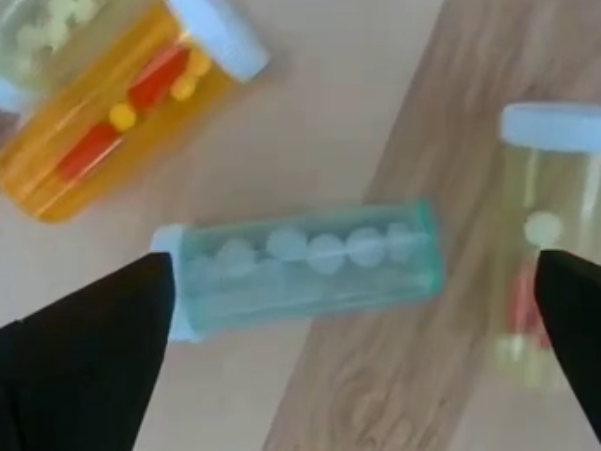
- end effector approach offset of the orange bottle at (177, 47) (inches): 1.2
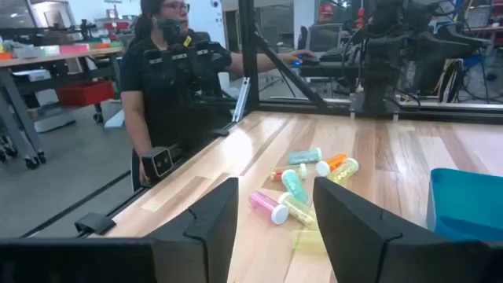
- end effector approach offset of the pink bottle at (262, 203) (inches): 8.6
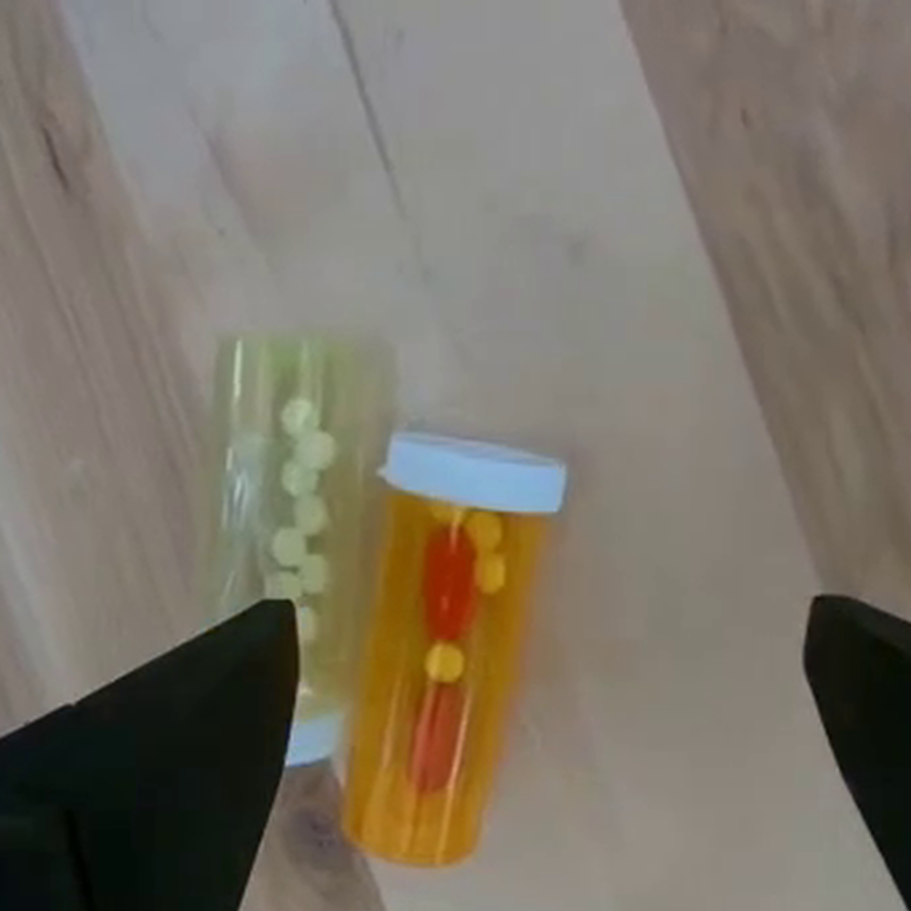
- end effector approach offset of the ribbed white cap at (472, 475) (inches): 0.6
